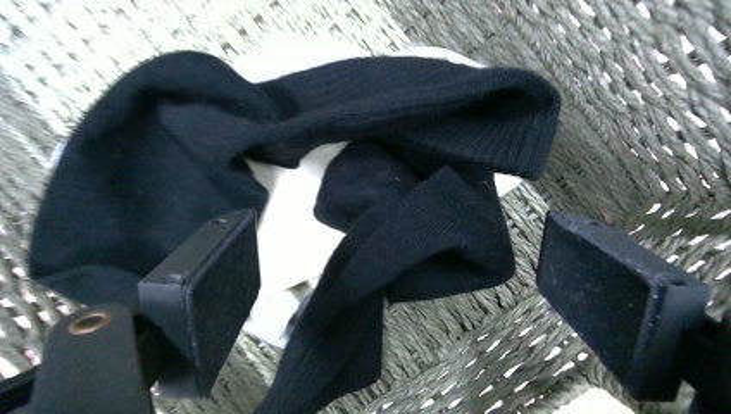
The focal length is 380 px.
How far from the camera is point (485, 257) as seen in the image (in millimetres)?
102

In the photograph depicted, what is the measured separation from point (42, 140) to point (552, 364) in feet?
0.820

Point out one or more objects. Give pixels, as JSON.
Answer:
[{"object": "black garment", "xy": [380, 207]}]

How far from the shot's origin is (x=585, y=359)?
0.399 ft

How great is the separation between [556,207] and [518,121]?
0.268 ft

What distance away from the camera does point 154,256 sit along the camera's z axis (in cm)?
16.0

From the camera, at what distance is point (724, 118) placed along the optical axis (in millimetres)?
119

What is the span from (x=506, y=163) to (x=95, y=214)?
6.00 inches

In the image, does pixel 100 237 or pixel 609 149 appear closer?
pixel 100 237

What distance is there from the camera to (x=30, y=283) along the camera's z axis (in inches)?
6.67

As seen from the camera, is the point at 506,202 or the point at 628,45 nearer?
the point at 628,45

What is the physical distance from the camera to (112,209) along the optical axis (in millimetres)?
148

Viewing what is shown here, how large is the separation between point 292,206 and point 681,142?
0.153 m

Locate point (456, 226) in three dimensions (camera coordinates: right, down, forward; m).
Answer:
(0.027, 0.006, 0.110)

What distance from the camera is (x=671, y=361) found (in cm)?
6.3

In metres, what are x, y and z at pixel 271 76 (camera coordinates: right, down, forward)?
(-0.042, -0.059, 0.170)

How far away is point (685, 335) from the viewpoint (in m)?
0.061

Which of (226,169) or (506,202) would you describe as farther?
(506,202)
